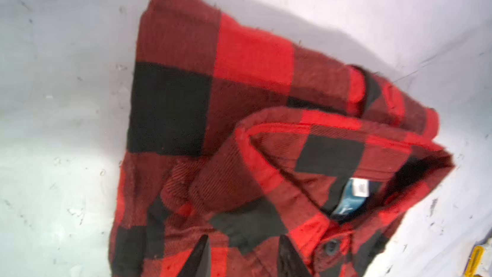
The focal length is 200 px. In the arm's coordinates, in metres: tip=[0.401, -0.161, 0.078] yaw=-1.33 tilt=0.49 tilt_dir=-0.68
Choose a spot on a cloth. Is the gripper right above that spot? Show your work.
Cloth: pixel (258, 123)
Going straight down, the gripper lands at: (236, 232)
Error right in the picture: about 0.009 m
Error up in the picture: about 0.053 m
Picture right, in the arm's axes = (cos(yaw), sin(yaw)) = (cos(-1.33), sin(-1.33)) = (0.238, -0.971)
Picture up, in the arm's axes = (-sin(yaw), cos(yaw)) = (0.971, 0.238)
Move = error right * picture right + error up * picture up = 0.009 * (0.238, -0.971) + 0.053 * (0.971, 0.238) = (0.054, 0.004) m
Goal = tip + move = (0.401, -0.161) + (0.054, 0.004) = (0.455, -0.157) m
Distance to move = sqrt(0.054^2 + 0.004^2) = 0.054 m
Lined up (within 0.02 m)? 0.054 >= 0.02, so no
